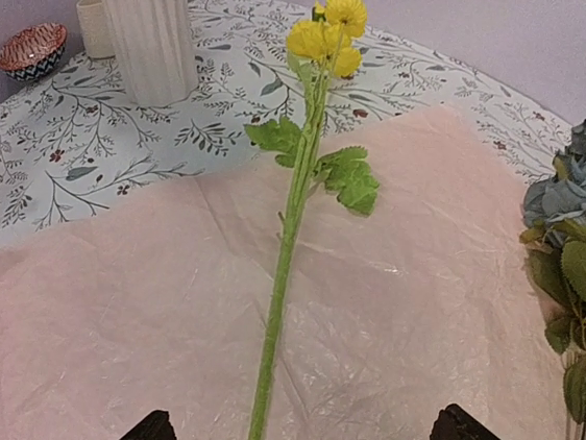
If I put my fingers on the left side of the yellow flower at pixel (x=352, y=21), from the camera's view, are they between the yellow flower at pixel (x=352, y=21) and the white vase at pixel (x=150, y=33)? Yes
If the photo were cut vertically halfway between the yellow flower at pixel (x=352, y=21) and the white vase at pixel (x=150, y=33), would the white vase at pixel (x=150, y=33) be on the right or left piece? Left
